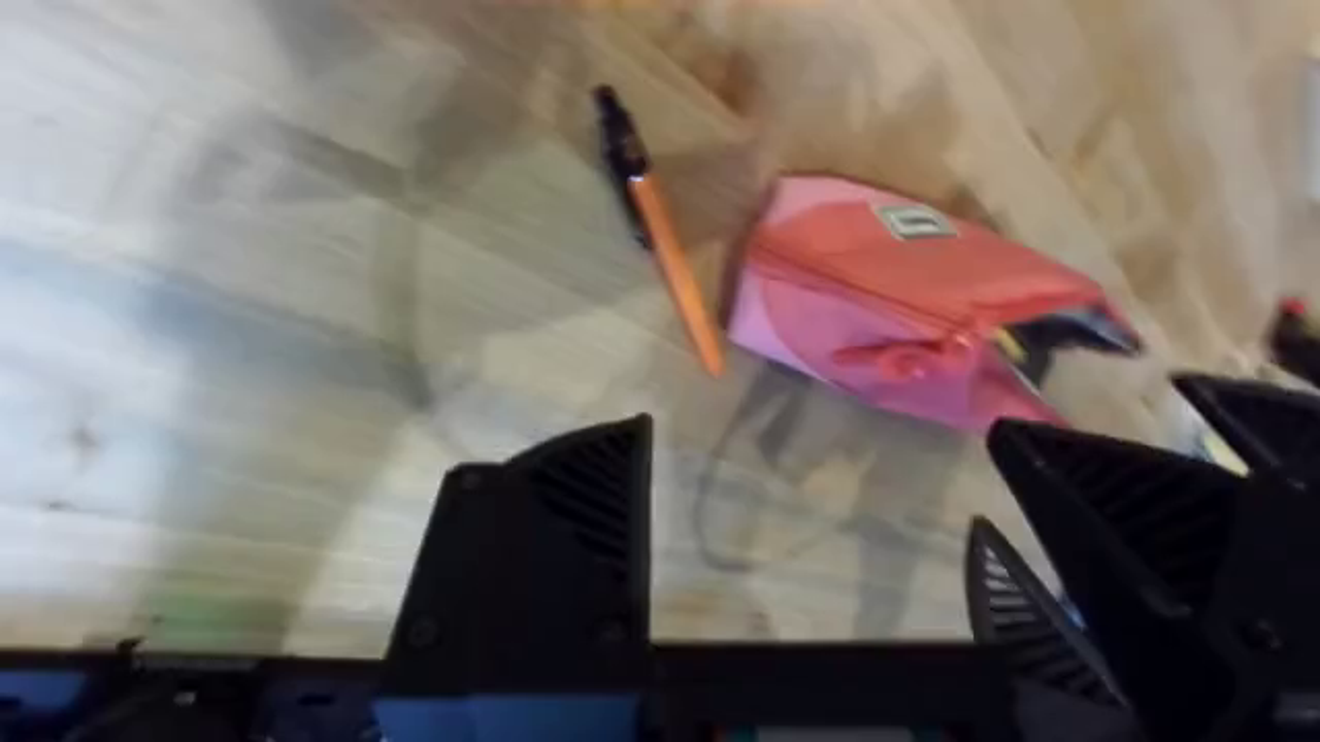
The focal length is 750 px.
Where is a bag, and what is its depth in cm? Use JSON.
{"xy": [908, 297], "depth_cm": 27.4}
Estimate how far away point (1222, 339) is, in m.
0.684
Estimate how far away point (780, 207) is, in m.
0.305
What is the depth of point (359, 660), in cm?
34.0
